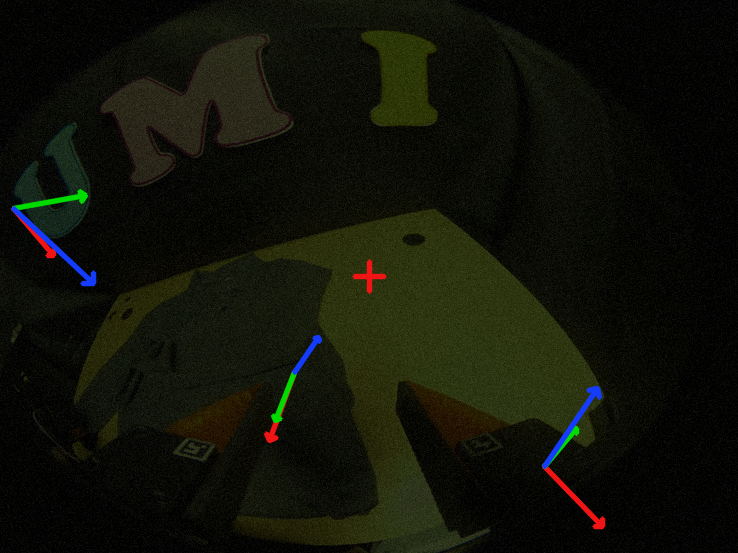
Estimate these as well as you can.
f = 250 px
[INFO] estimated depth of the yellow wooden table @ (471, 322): 37 centimetres
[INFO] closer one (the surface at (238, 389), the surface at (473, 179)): The surface at (238, 389)
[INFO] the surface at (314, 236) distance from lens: 64 centimetres
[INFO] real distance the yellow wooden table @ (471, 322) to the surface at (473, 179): 49 centimetres
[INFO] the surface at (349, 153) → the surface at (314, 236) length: 27 centimetres
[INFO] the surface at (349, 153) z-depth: 47 centimetres
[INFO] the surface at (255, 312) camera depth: 43 centimetres
